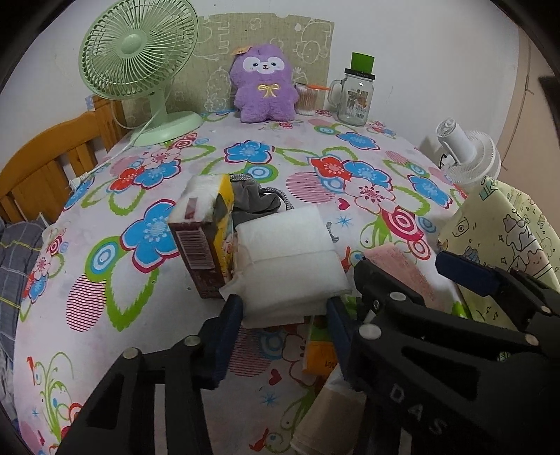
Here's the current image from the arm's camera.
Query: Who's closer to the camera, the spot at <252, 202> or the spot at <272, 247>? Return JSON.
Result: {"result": "spot at <272, 247>"}
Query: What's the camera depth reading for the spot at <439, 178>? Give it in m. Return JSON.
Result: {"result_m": 0.315}
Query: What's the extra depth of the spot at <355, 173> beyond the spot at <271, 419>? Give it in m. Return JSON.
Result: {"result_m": 0.181}
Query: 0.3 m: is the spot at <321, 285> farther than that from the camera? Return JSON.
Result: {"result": false}
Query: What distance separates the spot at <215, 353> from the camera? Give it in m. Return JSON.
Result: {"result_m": 0.071}
